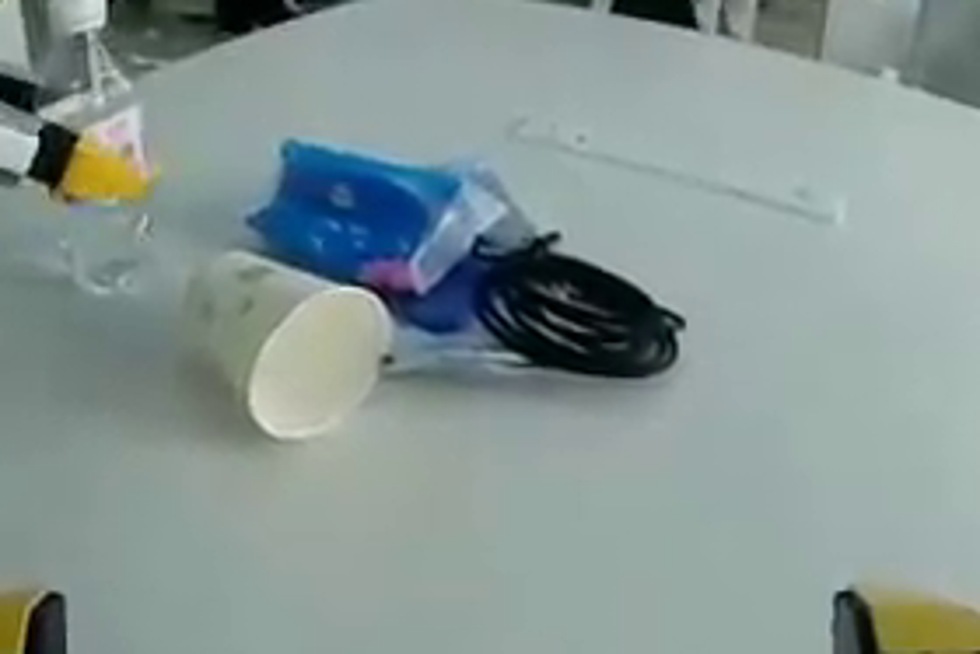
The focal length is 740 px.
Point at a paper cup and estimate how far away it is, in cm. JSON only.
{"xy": [288, 340], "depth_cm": 30.5}
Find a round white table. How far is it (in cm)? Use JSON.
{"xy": [890, 473], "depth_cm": 30.6}
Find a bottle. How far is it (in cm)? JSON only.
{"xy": [106, 250], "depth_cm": 45.7}
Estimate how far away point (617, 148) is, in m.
0.634
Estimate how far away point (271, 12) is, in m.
3.625
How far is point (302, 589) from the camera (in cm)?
25.7
